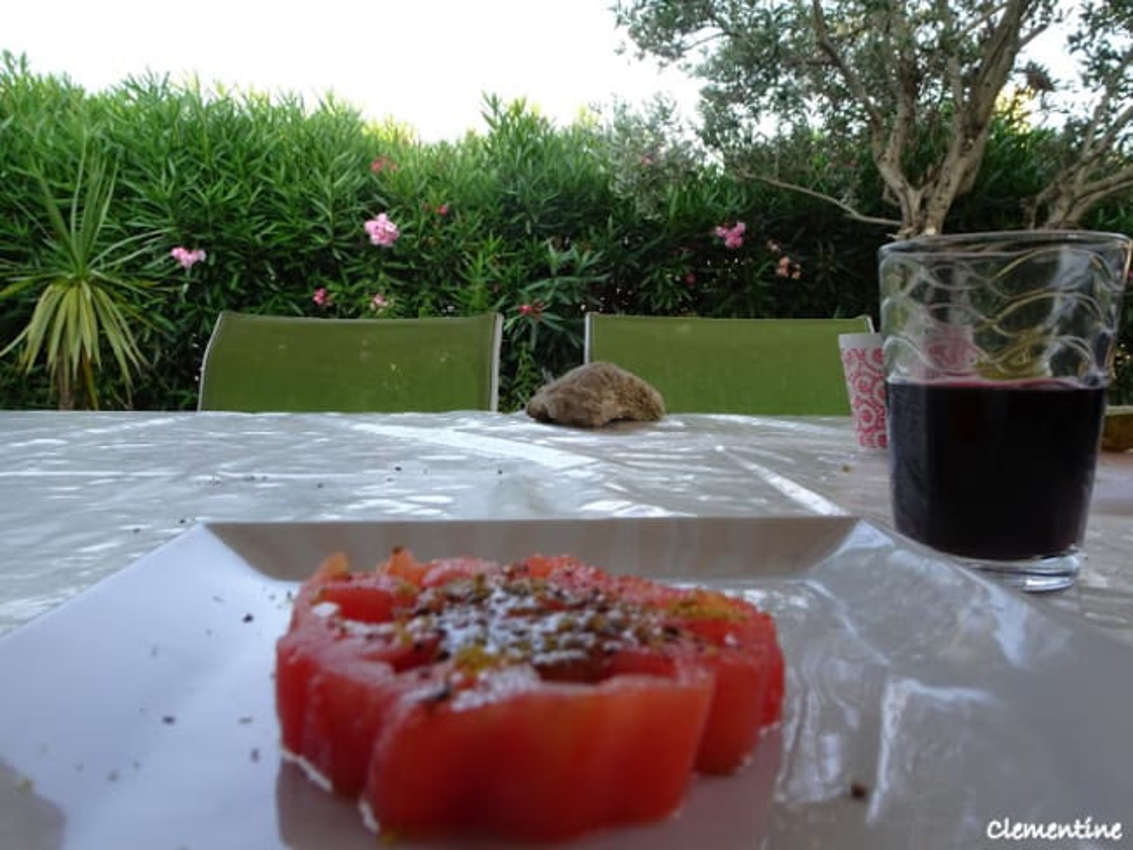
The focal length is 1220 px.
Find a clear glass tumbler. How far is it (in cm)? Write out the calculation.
Location: (1001, 391)
Edge pixels: (997, 575), (1004, 234)
Size in pixels = sqrt((1004 - 997)^2 + (575 - 234)^2) = 341 px
True size ≈ 10.7 cm
Depth = focal length * true size / size in pixels = 1220 * 10.7 / 341 = 38.3 cm
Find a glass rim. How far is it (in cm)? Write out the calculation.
Location: (1003, 239)
Edge pixels: (879, 248), (1132, 237)
Size in pixels = sqrt((1132 - 879)^2 + (248 - 237)^2) = 253 px
True size ≈ 7.9 cm
Depth = focal length * true size / size in pixels = 1220 * 7.9 / 253 = 38.1 cm
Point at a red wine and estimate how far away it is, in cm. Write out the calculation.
Location: (994, 465)
Edge pixels: (889, 465), (1095, 464)
Size in pixels = sqrt((1095 - 889)^2 + (465 - 464)^2) = 206 px
True size ≈ 6.4 cm
Depth = focal length * true size / size in pixels = 1220 * 6.4 / 206 = 37.9 cm
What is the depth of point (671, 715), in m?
0.261
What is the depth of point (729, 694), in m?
0.276
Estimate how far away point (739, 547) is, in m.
0.406
